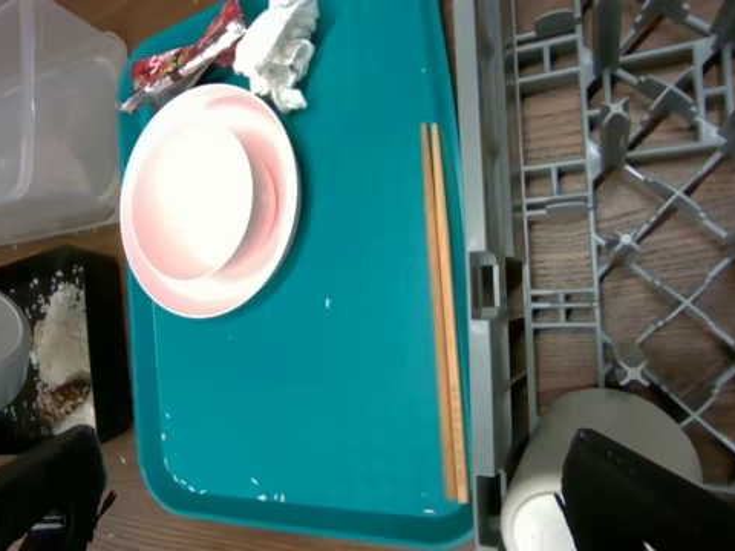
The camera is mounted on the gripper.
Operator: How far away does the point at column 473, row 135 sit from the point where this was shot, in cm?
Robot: Estimated at 22.0 cm.
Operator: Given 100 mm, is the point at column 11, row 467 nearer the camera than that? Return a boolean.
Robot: true
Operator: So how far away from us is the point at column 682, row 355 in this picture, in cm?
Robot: Depth: 27.1 cm.
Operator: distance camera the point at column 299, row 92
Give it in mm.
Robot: 353 mm or so.
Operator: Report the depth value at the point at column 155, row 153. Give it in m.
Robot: About 0.376 m from the camera.
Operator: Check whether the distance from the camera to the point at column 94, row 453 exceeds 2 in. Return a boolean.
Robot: true
